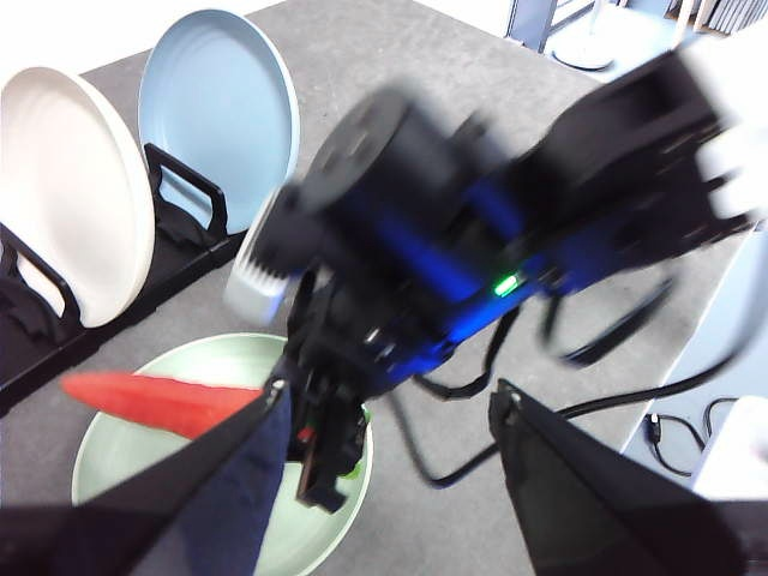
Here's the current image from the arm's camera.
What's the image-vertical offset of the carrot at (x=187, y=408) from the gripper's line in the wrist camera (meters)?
0.087m down in the wrist view.
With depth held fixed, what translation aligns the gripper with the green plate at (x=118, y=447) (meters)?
That's 0.195m to the left and 0.170m down.
